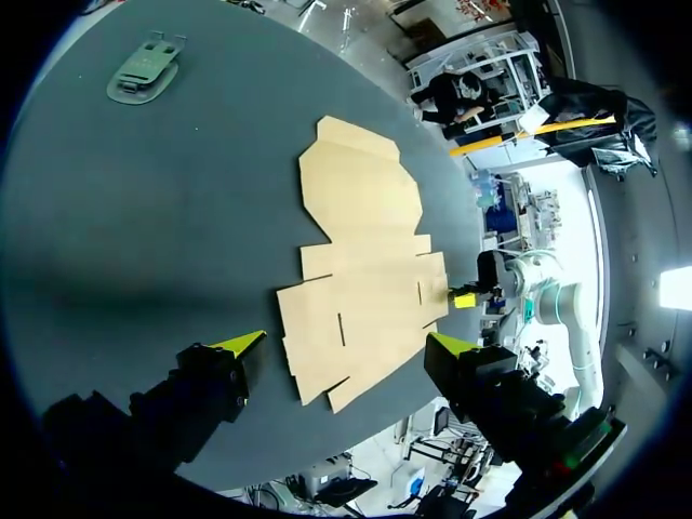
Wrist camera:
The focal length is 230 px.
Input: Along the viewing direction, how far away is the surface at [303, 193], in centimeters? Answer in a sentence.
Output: The depth of the surface at [303, 193] is 25.0 cm.
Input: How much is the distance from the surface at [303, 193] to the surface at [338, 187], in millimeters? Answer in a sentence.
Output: The real-world distance between the surface at [303, 193] and the surface at [338, 187] is approximately 57 mm.
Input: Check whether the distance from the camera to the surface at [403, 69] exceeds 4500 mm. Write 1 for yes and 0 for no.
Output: 0
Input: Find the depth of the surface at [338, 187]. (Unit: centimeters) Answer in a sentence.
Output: The camera is separated from the surface at [338, 187] by 28.8 cm.
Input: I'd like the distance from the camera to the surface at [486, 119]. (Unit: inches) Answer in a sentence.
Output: The estimated depth of the surface at [486, 119] from the camera is 101.7 in.
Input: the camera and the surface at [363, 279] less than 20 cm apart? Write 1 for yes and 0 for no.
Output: 0
